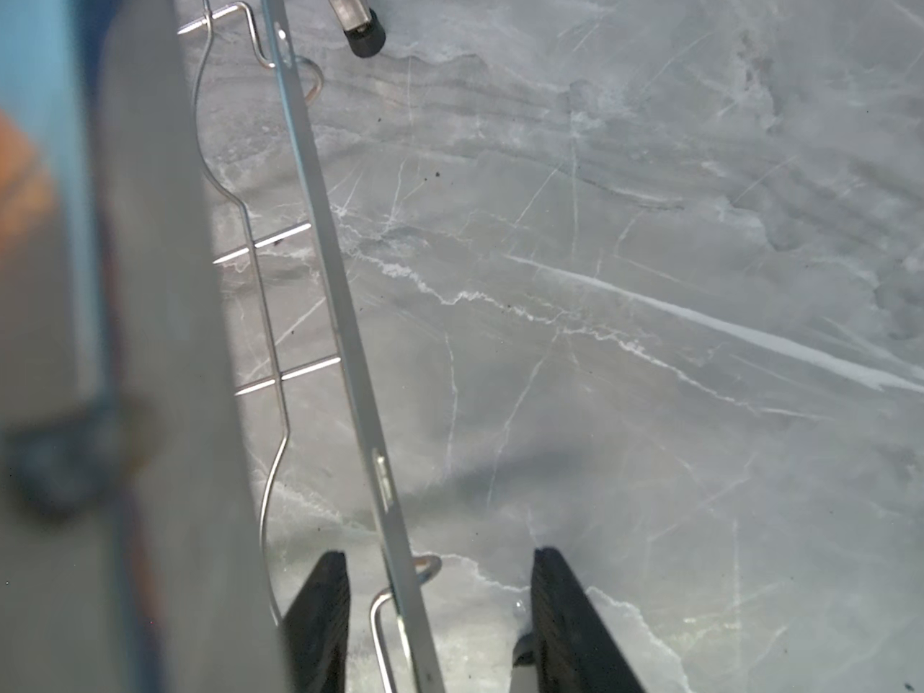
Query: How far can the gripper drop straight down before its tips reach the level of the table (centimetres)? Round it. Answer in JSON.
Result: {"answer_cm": 7}
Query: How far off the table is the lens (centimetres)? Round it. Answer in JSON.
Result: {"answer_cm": 18}
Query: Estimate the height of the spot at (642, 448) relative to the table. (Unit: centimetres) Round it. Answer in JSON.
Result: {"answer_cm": 0}
